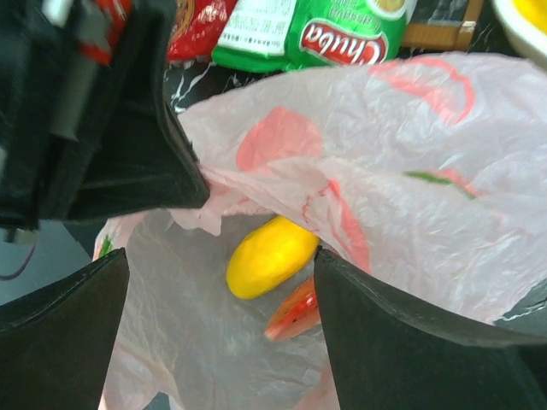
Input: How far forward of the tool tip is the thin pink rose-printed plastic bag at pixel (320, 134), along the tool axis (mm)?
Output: 134 mm
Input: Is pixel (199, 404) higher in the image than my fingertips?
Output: No
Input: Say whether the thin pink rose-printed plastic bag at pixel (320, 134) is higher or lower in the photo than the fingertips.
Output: Higher
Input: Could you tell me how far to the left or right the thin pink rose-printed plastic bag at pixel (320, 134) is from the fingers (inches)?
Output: Right by 2.9 in
